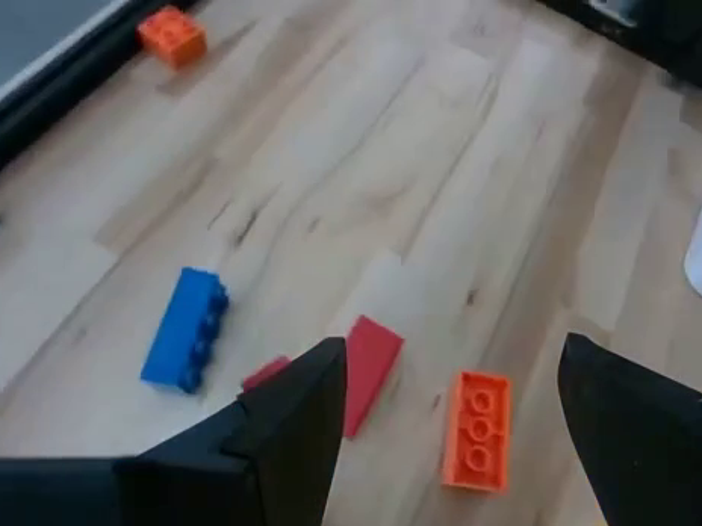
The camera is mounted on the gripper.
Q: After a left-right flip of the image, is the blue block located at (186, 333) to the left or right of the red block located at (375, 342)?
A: right
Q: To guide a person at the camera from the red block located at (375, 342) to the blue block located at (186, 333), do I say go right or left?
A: left
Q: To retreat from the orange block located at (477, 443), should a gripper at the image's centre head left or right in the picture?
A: left
